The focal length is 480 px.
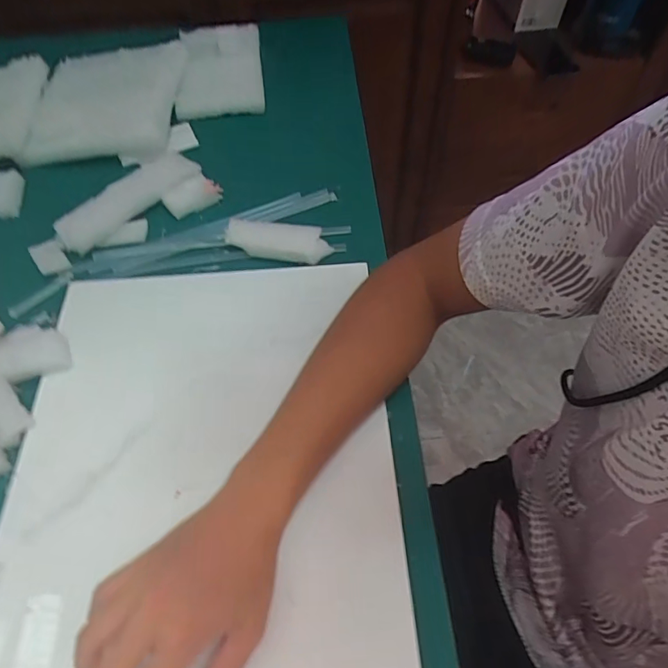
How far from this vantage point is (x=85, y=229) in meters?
0.509

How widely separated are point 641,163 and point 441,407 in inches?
40.56

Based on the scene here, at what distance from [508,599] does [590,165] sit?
1.274ft

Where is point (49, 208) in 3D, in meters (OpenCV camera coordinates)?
(-0.332, -0.146, 0.560)

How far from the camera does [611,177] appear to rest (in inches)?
9.98

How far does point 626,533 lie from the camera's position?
0.284 metres

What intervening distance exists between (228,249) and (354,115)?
57.2cm

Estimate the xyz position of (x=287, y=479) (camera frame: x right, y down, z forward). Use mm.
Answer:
(-31, 98, 325)

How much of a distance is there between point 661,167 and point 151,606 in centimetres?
35.7

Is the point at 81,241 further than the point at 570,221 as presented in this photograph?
Yes

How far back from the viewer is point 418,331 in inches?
15.05

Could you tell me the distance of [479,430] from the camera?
1182 mm

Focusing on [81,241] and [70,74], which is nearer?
[81,241]

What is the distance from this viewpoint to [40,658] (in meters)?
0.313

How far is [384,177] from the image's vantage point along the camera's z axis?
3.747 feet

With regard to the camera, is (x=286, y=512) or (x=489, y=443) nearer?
(x=286, y=512)

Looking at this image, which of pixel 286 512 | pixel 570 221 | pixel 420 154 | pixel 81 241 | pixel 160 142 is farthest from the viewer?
pixel 420 154

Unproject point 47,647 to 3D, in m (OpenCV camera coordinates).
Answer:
(-0.190, 0.207, 0.317)

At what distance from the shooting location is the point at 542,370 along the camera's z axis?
122.1 cm

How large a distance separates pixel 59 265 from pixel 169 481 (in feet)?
0.912

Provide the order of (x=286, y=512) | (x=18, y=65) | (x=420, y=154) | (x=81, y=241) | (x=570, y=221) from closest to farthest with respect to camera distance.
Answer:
(x=570, y=221) < (x=286, y=512) < (x=81, y=241) < (x=18, y=65) < (x=420, y=154)

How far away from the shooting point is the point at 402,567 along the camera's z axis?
0.351 meters

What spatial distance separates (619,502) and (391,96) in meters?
0.871
